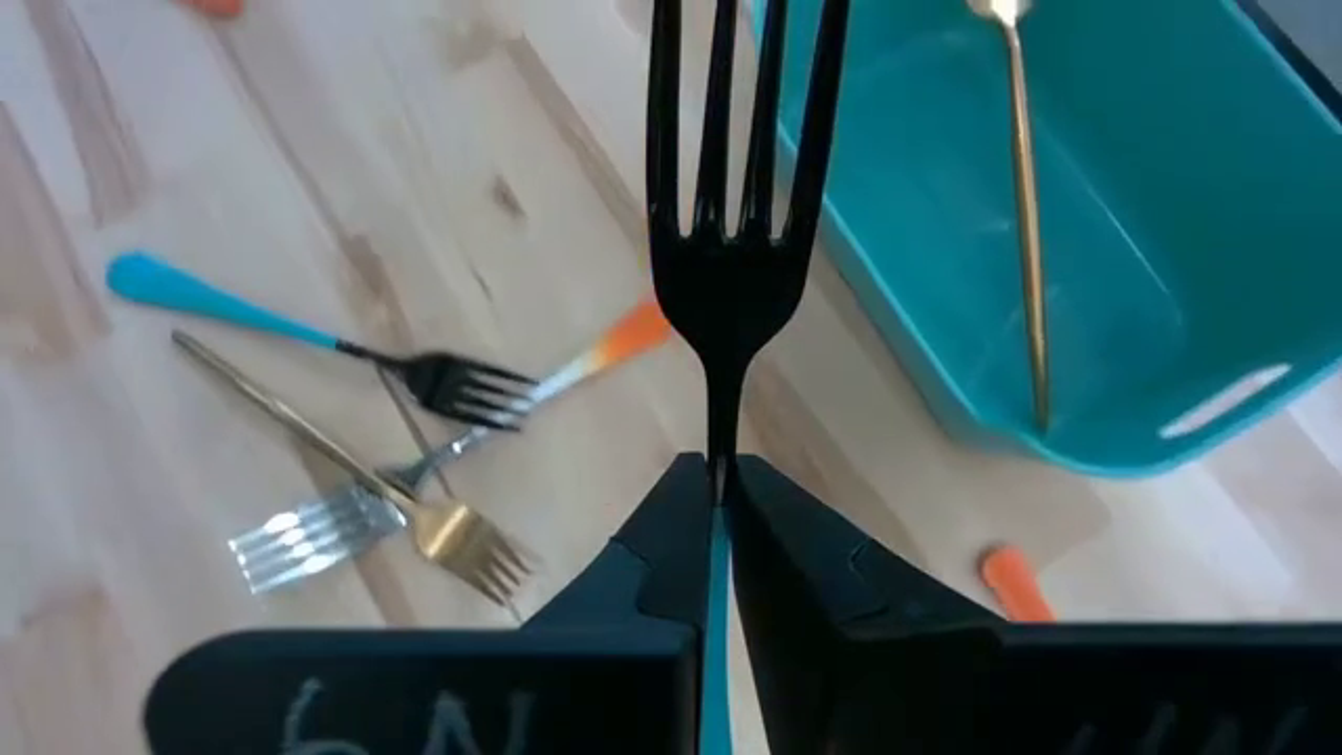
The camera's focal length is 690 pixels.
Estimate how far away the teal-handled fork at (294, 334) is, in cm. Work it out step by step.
Real size ≈ 19.3 cm
Edges: (108, 274), (525, 409)
Size in pixels = √((525 - 108)² + (409 - 274)²) = 438 px
Depth = focal length × real size / size in pixels = 690 × 19.3 / 438 = 30.4 cm
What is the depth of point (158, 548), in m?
0.271
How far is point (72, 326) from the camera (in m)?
0.291
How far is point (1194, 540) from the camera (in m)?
0.268
